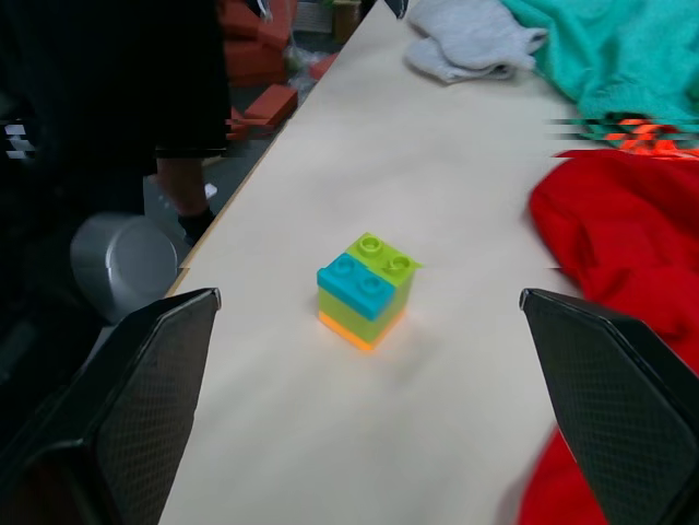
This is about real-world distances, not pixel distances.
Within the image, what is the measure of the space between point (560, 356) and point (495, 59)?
1.051 ft

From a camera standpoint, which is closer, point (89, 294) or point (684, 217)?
point (684, 217)

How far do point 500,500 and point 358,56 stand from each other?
351 mm

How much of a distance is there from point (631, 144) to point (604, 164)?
5.0 centimetres

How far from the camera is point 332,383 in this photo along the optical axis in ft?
0.56

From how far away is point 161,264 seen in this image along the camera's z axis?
0.37 m

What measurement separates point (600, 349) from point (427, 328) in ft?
0.39

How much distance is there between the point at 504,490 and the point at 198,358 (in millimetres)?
114

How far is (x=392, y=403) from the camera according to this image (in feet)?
0.55

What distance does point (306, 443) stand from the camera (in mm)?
154

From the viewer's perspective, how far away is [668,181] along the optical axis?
0.23 metres

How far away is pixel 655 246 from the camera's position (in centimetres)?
21.3

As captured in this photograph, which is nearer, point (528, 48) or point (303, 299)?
point (303, 299)

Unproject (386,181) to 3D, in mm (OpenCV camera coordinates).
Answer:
(23, -47, 260)

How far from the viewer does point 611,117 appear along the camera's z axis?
303mm

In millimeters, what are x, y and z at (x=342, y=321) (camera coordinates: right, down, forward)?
(-2, 26, 181)

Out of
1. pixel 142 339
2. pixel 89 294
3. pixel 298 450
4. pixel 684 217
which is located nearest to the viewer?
pixel 142 339

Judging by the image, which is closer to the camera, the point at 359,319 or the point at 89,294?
the point at 359,319

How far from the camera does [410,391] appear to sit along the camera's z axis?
170 millimetres

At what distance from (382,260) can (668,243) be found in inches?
6.07

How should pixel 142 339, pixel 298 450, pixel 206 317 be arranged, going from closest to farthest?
pixel 142 339, pixel 206 317, pixel 298 450

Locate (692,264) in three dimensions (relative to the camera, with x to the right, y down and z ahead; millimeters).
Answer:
(172, 2, 209)

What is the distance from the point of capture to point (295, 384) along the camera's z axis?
17.1 cm
